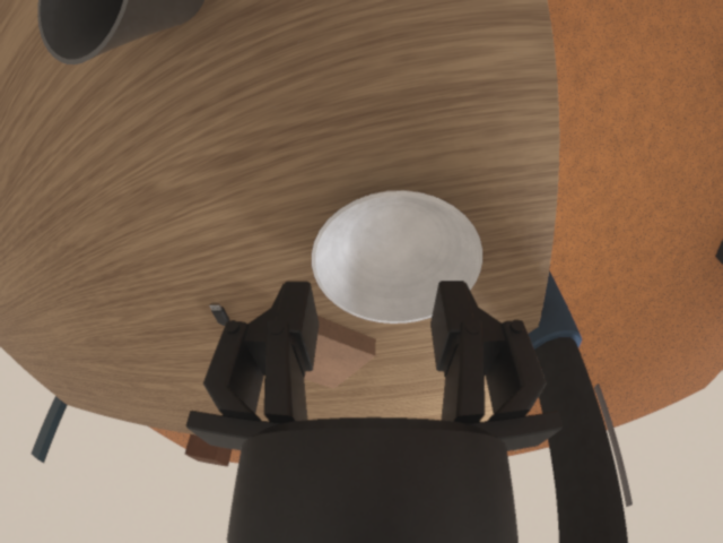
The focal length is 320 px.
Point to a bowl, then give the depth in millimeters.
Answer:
[394, 255], 289 millimeters

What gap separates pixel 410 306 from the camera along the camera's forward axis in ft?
0.99

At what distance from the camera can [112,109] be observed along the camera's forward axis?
196mm

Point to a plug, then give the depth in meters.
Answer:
(219, 313), 0.353 meters

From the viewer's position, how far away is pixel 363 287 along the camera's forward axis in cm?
30.1

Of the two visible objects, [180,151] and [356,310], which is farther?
[356,310]

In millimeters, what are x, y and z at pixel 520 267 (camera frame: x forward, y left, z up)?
(295, -160, 4)

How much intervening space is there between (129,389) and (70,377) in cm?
34.6

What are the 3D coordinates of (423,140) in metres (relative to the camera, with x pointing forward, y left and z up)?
(0.220, -0.046, 0.097)

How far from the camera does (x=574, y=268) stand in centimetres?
133.6

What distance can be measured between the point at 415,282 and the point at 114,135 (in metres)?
0.32

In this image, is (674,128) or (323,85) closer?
(323,85)

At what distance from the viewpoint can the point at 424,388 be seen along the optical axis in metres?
0.47

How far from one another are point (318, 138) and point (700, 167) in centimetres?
184.9

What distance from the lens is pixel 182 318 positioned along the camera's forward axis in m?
0.38

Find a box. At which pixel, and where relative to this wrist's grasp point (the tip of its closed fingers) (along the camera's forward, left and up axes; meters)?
[339, 353], offset (0.245, 0.031, -0.083)

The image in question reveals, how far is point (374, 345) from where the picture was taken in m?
0.37

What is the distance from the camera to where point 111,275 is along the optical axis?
0.34 meters

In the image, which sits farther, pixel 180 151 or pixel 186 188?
pixel 186 188

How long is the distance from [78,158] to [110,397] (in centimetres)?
83.7
